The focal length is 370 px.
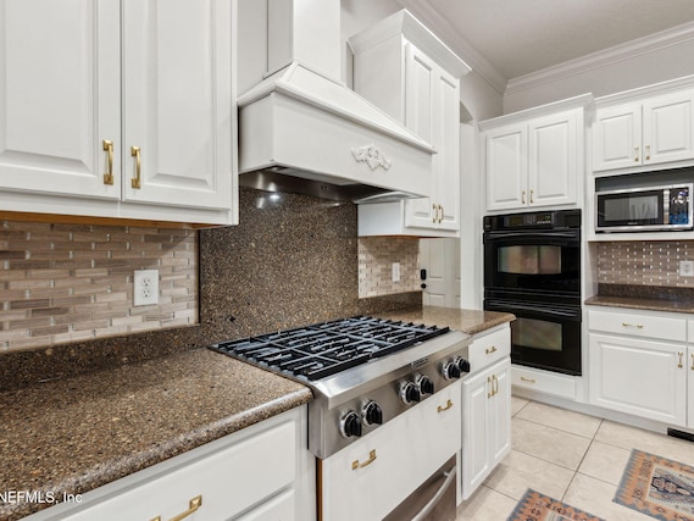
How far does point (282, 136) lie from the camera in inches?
46.2

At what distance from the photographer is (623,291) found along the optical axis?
3118mm

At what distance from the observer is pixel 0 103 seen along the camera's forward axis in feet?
2.52

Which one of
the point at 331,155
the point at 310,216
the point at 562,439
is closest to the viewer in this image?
the point at 331,155

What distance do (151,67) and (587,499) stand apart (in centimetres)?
265

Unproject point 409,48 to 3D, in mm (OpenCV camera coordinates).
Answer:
(317, -1091, 1925)

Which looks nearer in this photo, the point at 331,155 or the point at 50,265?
the point at 50,265

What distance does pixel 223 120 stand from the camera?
116 centimetres

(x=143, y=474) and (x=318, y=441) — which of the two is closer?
(x=143, y=474)

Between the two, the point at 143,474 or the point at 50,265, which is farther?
the point at 50,265

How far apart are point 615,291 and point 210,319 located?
325cm

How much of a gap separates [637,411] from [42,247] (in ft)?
11.5

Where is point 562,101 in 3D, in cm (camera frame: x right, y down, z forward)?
(165, -121, 290)

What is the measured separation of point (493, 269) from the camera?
10.6 feet

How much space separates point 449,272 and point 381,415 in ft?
10.8

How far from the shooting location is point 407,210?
6.39ft

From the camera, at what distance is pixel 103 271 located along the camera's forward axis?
117 cm

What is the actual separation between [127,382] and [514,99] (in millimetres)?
4063

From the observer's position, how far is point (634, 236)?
2744 mm

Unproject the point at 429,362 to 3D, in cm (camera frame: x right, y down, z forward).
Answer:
(31, 39, 142)

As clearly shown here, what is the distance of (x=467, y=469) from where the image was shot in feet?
5.81

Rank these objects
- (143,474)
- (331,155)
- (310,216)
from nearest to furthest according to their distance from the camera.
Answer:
(143,474) → (331,155) → (310,216)

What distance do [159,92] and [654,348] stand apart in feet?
10.6
